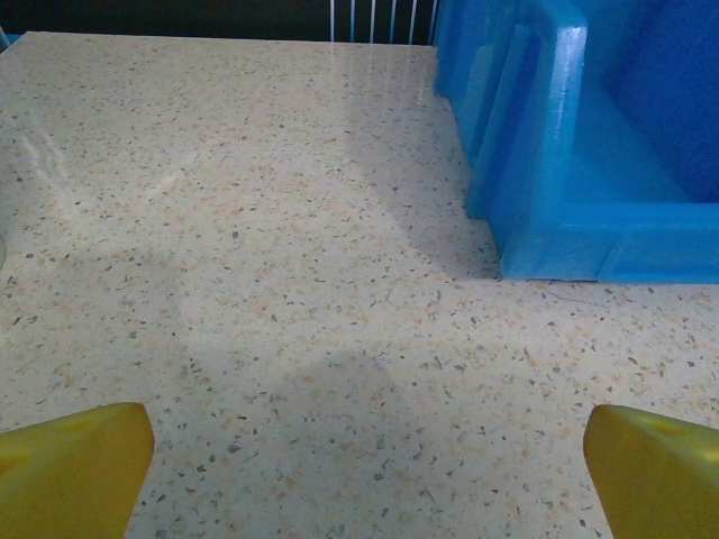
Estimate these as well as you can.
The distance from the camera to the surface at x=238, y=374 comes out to 7 inches.
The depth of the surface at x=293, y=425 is 6 inches.
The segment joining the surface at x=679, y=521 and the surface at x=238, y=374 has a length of 6 inches.
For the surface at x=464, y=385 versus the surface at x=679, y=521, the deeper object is the surface at x=464, y=385.
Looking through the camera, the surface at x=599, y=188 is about 10 inches away.
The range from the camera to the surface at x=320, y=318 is 8 inches.
